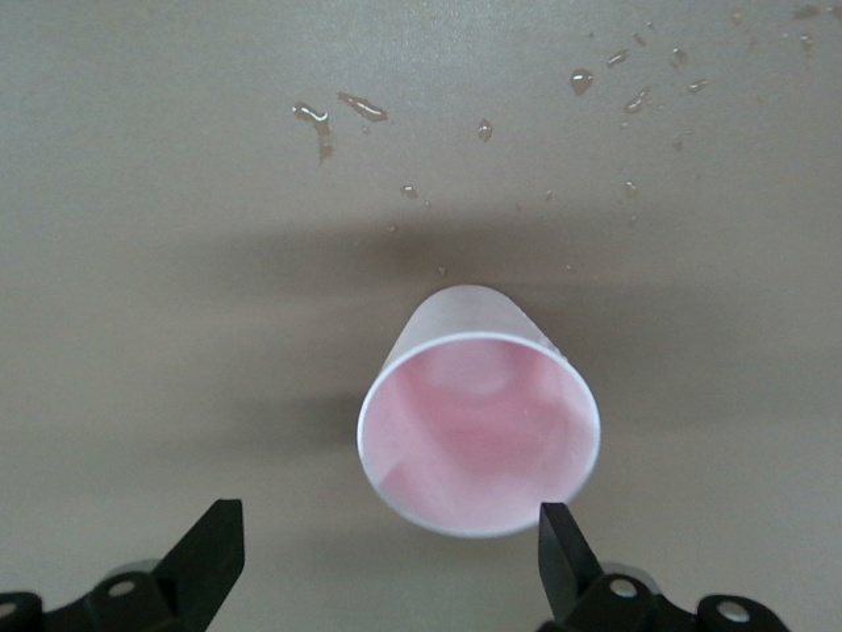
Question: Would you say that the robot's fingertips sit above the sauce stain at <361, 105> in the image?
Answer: no

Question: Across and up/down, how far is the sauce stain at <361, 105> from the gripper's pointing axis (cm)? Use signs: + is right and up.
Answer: [-1.5, 14.4]

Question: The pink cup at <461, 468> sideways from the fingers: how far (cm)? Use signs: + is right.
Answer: 2.4

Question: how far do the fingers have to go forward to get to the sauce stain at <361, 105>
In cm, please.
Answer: 5.0

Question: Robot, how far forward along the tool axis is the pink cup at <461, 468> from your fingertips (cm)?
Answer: 2.9

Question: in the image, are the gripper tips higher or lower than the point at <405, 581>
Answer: higher

